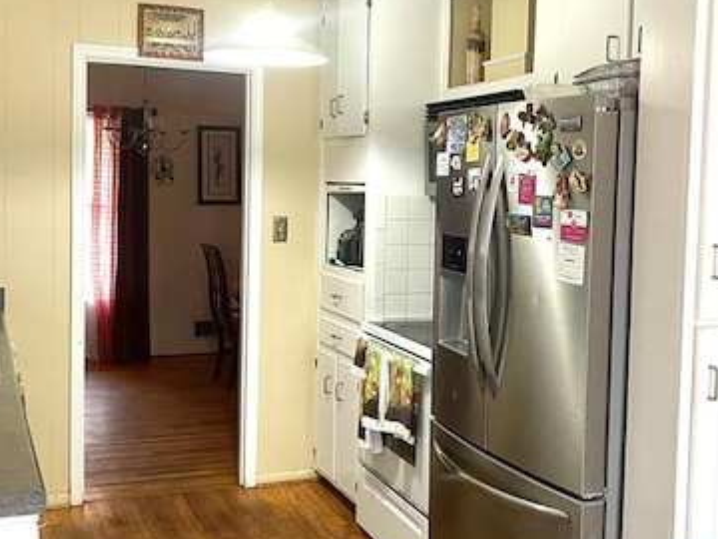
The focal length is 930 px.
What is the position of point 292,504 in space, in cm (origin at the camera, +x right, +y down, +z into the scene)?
(-30, 106, 424)

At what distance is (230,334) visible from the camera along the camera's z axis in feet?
23.7

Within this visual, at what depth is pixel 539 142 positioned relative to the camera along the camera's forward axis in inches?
97.8

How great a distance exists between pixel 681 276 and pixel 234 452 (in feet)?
10.9

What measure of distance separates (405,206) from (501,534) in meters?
1.64

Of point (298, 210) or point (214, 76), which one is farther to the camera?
point (214, 76)

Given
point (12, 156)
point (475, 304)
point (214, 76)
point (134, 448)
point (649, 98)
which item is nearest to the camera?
point (649, 98)

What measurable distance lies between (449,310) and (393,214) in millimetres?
964

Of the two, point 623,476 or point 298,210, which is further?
point 298,210

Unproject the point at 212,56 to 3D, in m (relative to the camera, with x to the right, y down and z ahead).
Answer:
(-0.49, -0.71, 3.07)

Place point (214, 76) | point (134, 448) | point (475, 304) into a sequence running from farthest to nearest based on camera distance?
point (214, 76) > point (134, 448) > point (475, 304)

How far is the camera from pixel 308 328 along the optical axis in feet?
14.7

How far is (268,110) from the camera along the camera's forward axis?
432 centimetres

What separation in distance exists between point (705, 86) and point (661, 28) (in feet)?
0.65

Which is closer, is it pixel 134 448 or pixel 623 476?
pixel 623 476

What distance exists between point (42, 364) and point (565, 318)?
2.53 m

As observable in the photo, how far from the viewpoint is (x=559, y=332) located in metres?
2.43

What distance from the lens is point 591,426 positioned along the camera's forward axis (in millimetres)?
2366

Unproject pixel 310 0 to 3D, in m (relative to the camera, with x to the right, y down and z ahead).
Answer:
(-0.23, -1.28, 4.37)

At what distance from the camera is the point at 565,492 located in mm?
2433

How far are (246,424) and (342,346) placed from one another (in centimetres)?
66

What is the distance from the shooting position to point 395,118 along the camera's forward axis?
390 centimetres

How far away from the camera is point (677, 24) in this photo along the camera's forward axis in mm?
2163
